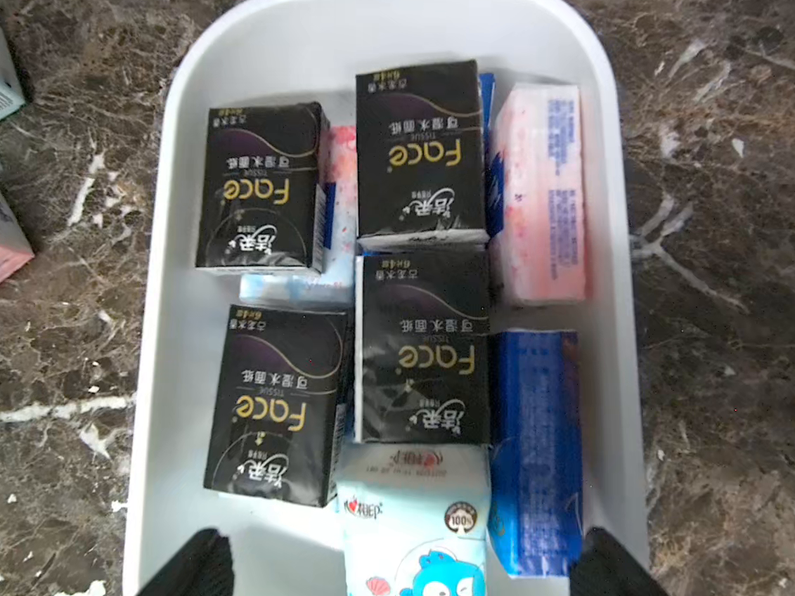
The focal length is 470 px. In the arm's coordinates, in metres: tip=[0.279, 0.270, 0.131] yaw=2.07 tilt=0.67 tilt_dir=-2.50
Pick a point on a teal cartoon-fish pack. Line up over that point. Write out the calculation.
Teal cartoon-fish pack: pixel (417, 559)
Spot straight below the gripper: (420, 481)
Gap right in the picture: about -0.002 m
Gap up in the picture: about -0.024 m
Picture right, in the arm's axes = (cos(yaw), sin(yaw)) = (cos(2.07), sin(2.07)) = (-0.479, 0.878)
Picture up, in the arm's axes = (-sin(yaw), cos(yaw)) = (-0.878, -0.479)
Move = gap right * picture right + gap up * picture up = -0.002 * (-0.479, 0.878) + (-0.024) * (-0.878, -0.479) = (0.022, 0.010) m
New position = tip + move = (0.279, 0.270) + (0.022, 0.010) = (0.301, 0.280) m
Distance to move = sqrt(0.022^2 + 0.010^2) = 0.024 m
Lined up already (within 0.02 m)? 0.024 >= 0.02, so no
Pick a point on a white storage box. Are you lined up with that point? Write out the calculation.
White storage box: pixel (383, 1)
Spot straight below the gripper: (420, 481)
Gap right in the picture: about -0.012 m
Gap up in the picture: about 0.162 m
Picture right, in the arm's axes = (cos(yaw), sin(yaw)) = (cos(2.07), sin(2.07)) = (-0.479, 0.878)
Picture up, in the arm's axes = (-sin(yaw), cos(yaw)) = (-0.878, -0.479)
Move = gap right * picture right + gap up * picture up = -0.012 * (-0.479, 0.878) + 0.162 * (-0.878, -0.479) = (-0.136, -0.088) m
New position = tip + move = (0.279, 0.270) + (-0.136, -0.088) = (0.143, 0.182) m
Distance to move = sqrt((-0.136)^2 + (-0.088)^2) = 0.162 m
Lined up (within 0.02 m)? 0.162 >= 0.02, so no
